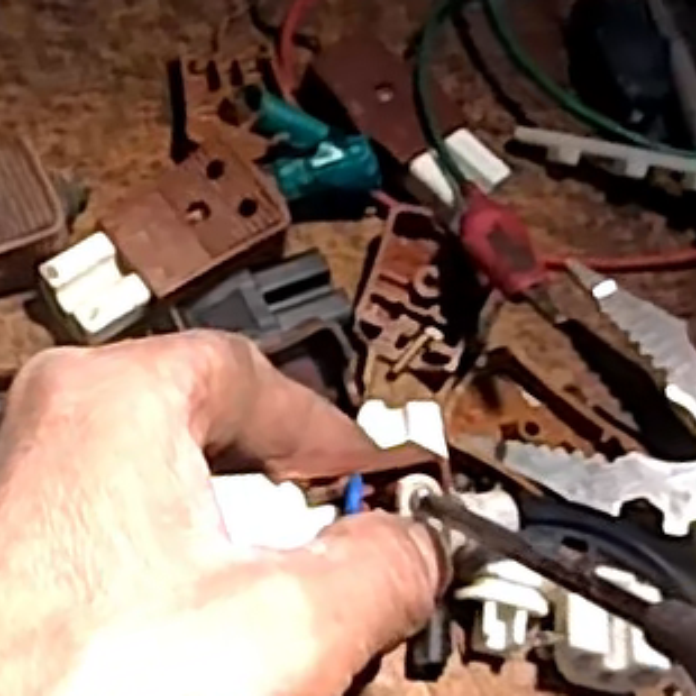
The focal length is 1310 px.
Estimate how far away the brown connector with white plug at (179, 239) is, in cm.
31.9
